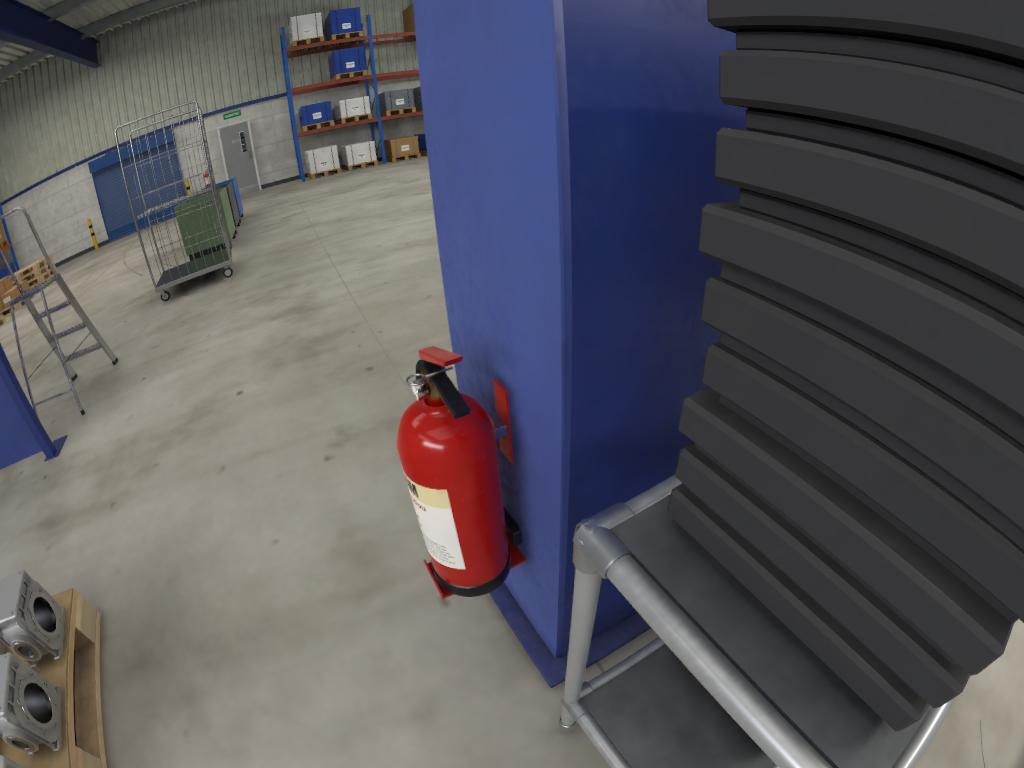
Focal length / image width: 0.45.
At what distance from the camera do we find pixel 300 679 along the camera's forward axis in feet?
2.92

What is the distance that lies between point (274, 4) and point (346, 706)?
14306 mm

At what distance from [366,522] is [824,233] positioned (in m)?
1.39

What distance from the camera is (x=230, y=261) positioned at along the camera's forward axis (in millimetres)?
3618

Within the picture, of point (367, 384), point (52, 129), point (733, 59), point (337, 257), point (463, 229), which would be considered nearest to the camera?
point (733, 59)

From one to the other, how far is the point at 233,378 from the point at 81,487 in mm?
995

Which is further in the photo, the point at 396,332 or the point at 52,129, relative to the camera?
the point at 52,129

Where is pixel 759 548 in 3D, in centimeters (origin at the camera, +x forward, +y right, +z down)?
(28.1, 17.5, 11.6)

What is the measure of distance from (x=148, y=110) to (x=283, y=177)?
4.55 meters

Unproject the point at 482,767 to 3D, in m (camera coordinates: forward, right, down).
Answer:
(0.731, -0.061, 0.797)

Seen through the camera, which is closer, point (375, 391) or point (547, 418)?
point (547, 418)

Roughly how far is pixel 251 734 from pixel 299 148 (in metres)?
12.16

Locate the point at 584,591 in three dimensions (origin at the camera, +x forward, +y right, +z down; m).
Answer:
(0.435, 0.074, 0.211)

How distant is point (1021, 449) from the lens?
11.1 cm

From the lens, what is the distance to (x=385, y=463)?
5.096 ft

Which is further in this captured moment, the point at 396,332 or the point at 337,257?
the point at 337,257

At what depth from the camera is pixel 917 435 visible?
0.522ft

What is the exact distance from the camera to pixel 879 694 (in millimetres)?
190

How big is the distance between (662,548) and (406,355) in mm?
1941

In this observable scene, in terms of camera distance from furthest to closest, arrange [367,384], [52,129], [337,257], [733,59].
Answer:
[52,129] > [337,257] > [367,384] > [733,59]

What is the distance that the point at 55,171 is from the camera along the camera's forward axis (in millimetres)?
7081

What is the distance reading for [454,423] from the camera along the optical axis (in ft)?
2.01

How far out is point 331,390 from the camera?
196.4cm
